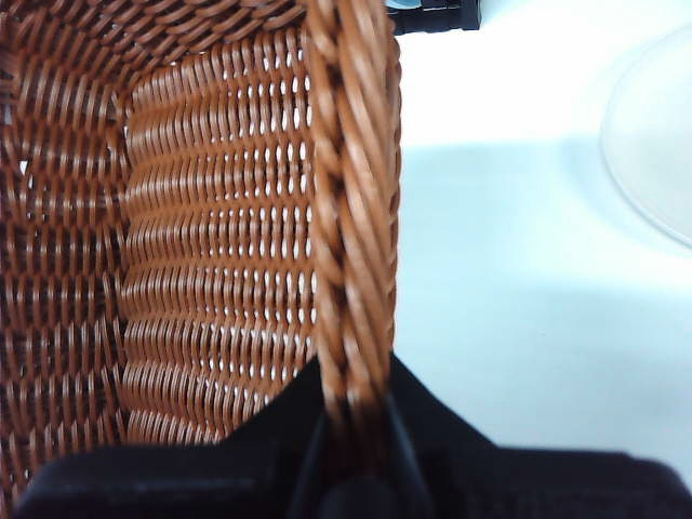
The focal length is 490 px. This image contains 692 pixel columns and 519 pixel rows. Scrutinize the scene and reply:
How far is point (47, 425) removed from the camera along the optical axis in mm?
237

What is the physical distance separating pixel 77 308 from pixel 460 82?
1.206 feet

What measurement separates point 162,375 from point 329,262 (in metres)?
0.17

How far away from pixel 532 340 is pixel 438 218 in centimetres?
12.2

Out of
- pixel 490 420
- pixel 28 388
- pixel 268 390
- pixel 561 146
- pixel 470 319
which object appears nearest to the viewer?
pixel 268 390

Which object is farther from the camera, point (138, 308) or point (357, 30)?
point (138, 308)

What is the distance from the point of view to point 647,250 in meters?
0.33

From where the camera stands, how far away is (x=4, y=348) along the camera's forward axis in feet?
0.75

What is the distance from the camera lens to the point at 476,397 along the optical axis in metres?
0.33

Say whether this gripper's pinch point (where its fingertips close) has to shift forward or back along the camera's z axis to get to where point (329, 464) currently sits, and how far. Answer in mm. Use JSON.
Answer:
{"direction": "back", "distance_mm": 21}

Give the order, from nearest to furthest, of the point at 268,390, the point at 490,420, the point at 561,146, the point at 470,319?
the point at 268,390 < the point at 490,420 < the point at 470,319 < the point at 561,146

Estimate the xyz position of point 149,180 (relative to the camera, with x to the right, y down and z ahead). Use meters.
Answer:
(-0.103, -0.039, 0.246)

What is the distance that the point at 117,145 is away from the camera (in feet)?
0.85

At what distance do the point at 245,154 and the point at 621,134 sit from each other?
28.2 cm

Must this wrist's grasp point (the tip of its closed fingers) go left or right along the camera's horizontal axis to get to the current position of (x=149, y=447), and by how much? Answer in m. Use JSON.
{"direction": "left", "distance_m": 0.025}

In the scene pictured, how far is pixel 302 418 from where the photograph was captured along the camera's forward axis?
8.9cm

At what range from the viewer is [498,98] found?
0.43m

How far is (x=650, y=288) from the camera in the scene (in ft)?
1.05

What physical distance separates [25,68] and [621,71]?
0.42 metres

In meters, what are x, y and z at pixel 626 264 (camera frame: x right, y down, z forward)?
(0.185, 0.004, 0.333)

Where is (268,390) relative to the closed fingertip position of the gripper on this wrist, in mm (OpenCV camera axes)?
(-36, 24, 73)

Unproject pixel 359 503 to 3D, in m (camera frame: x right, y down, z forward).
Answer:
(0.001, 0.041, 0.083)

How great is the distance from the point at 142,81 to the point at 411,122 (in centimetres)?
26.3

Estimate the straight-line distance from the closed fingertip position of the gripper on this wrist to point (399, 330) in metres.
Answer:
0.25

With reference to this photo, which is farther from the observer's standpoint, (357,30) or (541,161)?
(541,161)

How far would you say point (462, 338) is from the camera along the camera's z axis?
34.7cm
